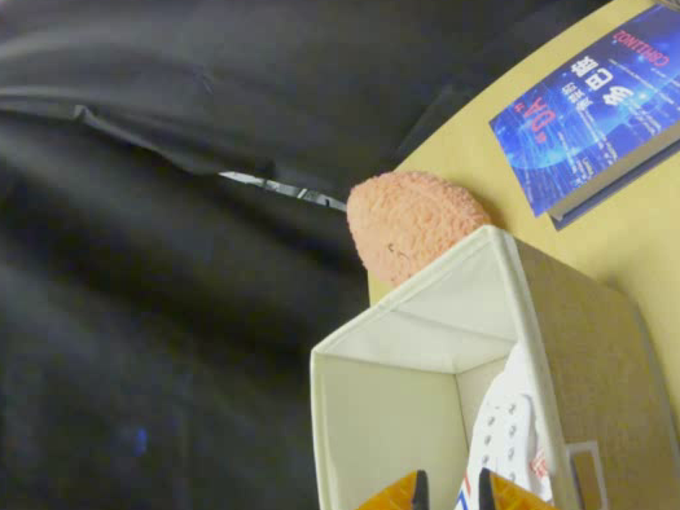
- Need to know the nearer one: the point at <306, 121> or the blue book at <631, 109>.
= blue book at <631, 109>
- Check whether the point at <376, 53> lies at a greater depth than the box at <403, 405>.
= yes
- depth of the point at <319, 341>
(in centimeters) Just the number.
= 68.2
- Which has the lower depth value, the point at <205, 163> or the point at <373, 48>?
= point at <373, 48>
